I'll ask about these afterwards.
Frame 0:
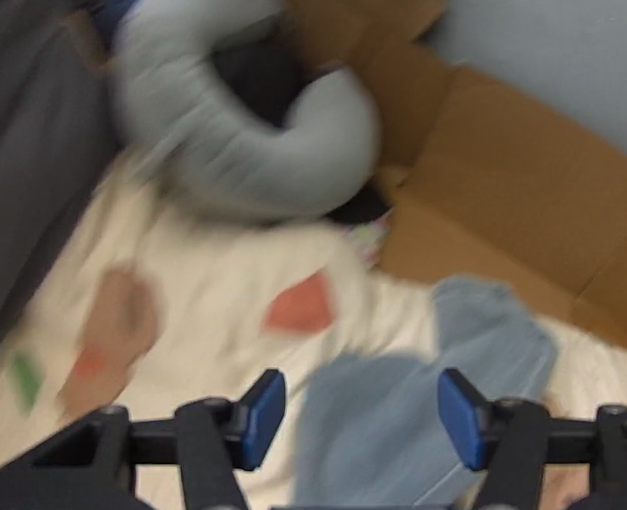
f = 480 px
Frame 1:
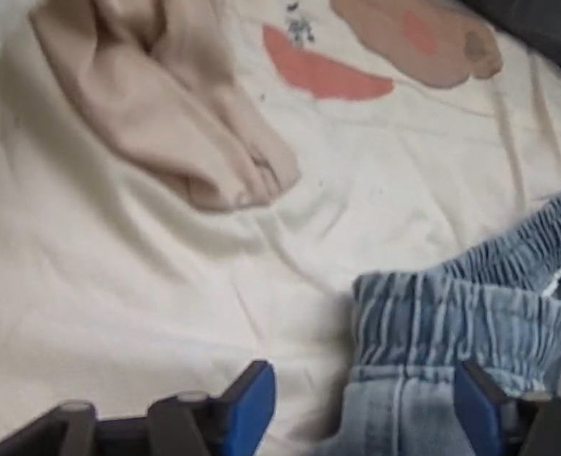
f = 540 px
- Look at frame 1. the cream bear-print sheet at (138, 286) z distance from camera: 0.18 meters
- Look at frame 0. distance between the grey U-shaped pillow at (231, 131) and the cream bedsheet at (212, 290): 0.13 meters
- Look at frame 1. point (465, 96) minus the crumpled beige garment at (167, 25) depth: 0.18 meters
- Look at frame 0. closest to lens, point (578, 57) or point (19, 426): Point (19, 426)
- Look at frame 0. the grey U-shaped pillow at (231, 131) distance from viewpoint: 0.37 meters
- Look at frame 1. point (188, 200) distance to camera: 0.20 meters
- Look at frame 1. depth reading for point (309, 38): 0.29 meters
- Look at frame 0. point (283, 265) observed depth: 0.42 meters
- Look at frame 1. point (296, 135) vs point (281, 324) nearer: Point (281, 324)
